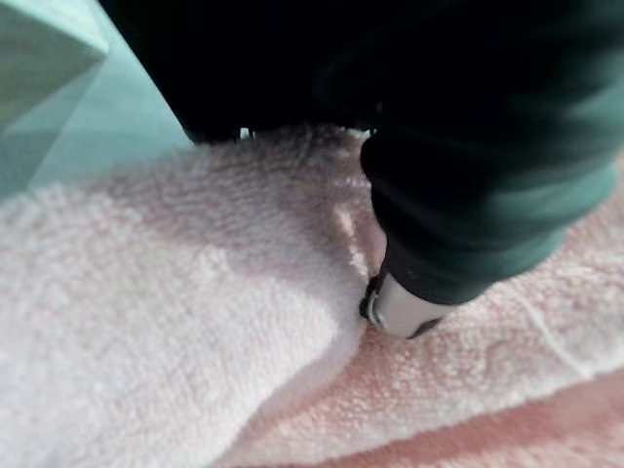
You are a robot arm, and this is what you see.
[request] Let me know the depth of point [32, 396]. Answer in metres. Digits only.
[reply] 0.097
[request] Check whether the distance from the camera to point [36, 58] exceeds 0.2 m. Reply YES or NO.
[reply] NO
[request] Determine whether point [70, 281] or point [526, 248] is closer to the camera.
[reply] point [526, 248]
